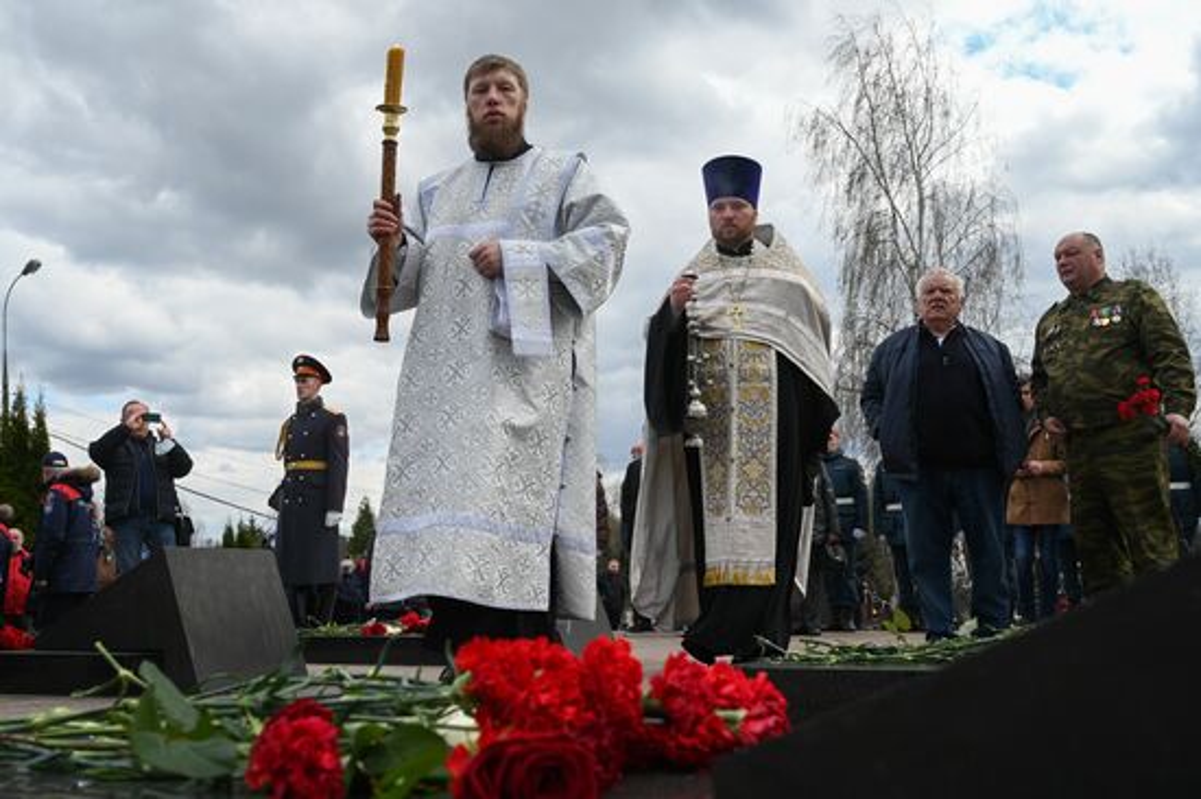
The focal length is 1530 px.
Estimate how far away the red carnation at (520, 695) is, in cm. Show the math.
Edges: (463, 690), (582, 690)
Physical size ~ 17.8 cm
Size in pixels = 582 - 463 = 119 px
Depth = focal length * physical size / size in pixels = 1530 * 17.8 / 119 = 228.9 cm
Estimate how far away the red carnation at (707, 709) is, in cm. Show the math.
Edges: (644, 724), (788, 723)
Physical size ~ 24.2 cm
Size in pixels = sqrt((788 - 644)**2 + (724 - 723)**2) = 144 px
Depth = focal length * physical size / size in pixels = 1530 * 24.2 / 144 = 257.1 cm
